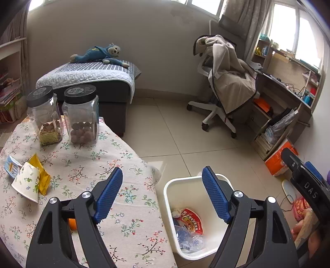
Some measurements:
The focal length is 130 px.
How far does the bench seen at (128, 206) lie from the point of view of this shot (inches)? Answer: 9.5 in
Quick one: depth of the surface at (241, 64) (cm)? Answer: 78.3 cm
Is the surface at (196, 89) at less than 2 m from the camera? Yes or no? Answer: yes
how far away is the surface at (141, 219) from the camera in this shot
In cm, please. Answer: 22.5 cm
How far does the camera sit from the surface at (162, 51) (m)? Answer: 0.985 m
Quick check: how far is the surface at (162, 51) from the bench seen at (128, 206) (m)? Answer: 1.196 m
